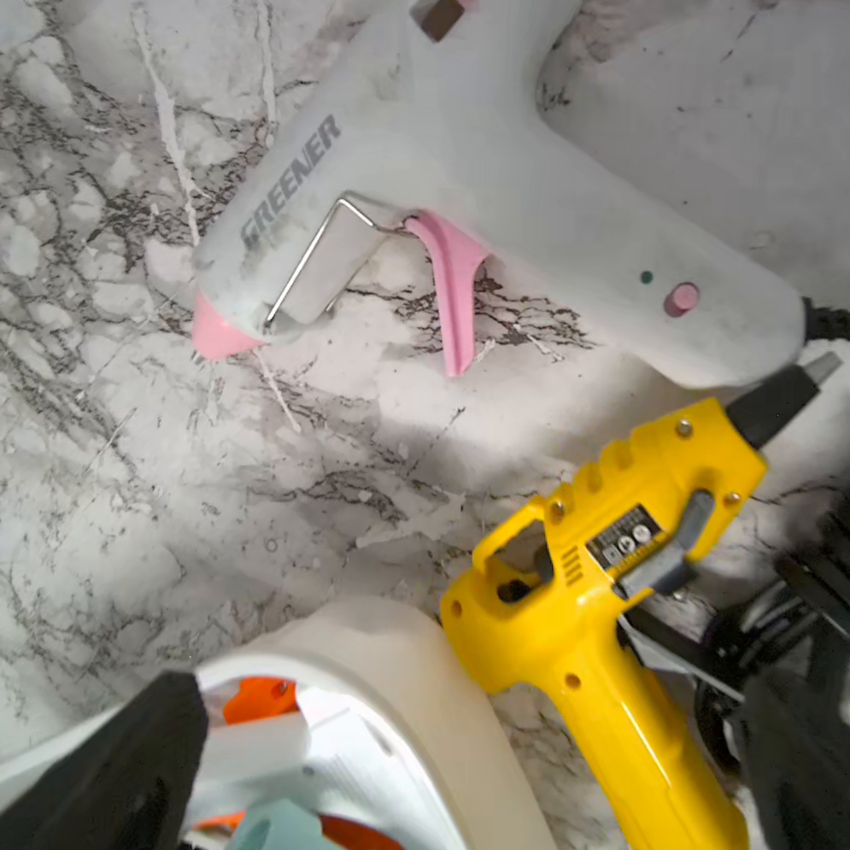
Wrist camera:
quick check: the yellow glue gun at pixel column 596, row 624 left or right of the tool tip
Right.
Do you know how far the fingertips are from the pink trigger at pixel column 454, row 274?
4.7 in.
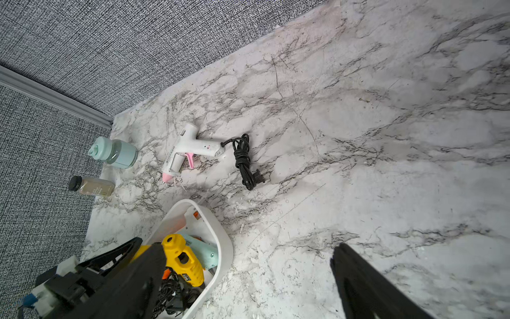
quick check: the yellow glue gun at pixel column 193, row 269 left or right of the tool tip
Left.
